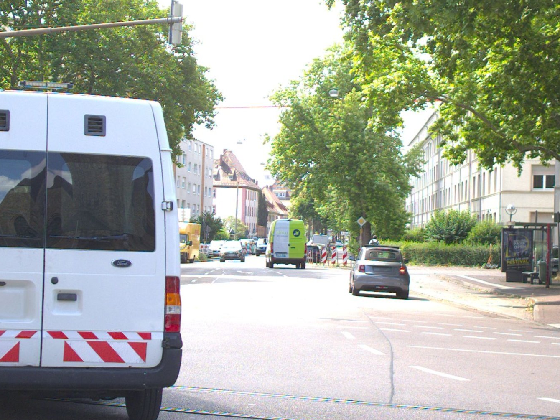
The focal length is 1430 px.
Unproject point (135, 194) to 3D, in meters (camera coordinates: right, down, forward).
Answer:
(-0.97, -0.10, 9.63)

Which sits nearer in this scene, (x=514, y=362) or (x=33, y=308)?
(x=33, y=308)

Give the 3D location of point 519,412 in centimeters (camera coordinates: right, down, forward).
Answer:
(199, 167, 1194)

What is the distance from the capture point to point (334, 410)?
1162cm

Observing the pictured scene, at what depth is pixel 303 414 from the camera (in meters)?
11.4

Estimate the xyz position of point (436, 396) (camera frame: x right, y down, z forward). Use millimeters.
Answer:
(1411, 1672, 12943)

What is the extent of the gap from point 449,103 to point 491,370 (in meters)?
41.7

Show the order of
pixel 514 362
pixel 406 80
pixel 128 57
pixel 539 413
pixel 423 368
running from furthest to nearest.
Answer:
1. pixel 128 57
2. pixel 406 80
3. pixel 514 362
4. pixel 423 368
5. pixel 539 413

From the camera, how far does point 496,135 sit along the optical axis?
2182 inches

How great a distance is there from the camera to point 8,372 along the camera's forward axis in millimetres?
9065

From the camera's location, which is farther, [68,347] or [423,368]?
[423,368]

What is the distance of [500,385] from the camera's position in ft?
46.6

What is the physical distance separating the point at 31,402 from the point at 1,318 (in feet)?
2.28

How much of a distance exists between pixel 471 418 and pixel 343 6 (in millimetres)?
33549

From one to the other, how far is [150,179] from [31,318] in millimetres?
1588

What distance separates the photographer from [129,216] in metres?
11.7

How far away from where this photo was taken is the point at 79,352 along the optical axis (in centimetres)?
913

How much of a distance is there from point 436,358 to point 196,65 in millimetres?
52658

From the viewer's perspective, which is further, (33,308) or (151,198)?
(151,198)

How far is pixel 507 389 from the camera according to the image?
13.8m

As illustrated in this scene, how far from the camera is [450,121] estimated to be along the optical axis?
186 ft

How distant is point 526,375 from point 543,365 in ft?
4.43

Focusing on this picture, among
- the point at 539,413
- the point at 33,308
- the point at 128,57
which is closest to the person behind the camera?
the point at 33,308
